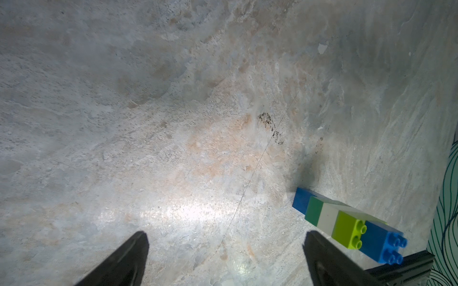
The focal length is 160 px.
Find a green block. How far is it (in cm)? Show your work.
Pixel: (350, 227)
Opposite edges: (344, 246), (353, 216)
Apparent span = sqrt((353 - 344)^2 + (246 - 216)^2) = 31 px
True span: about 3.2 cm
Distance = focal length * true span / apparent span = 160 * 3.2 / 31 = 16.5 cm
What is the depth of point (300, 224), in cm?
27.7
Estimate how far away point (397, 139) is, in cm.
35.2
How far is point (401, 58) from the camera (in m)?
0.319
